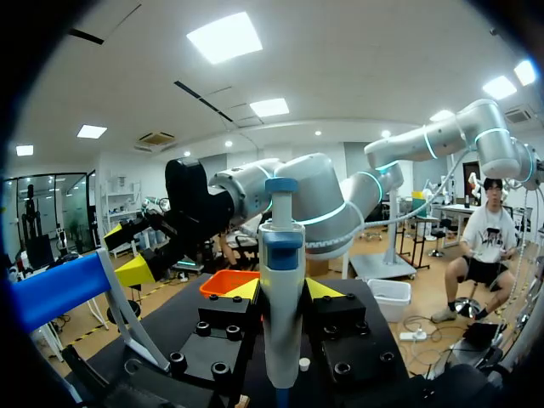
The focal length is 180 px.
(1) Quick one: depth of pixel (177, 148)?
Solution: 3.84 m
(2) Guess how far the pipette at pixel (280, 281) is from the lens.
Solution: 0.09 m
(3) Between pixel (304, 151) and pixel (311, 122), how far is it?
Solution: 1.69 m
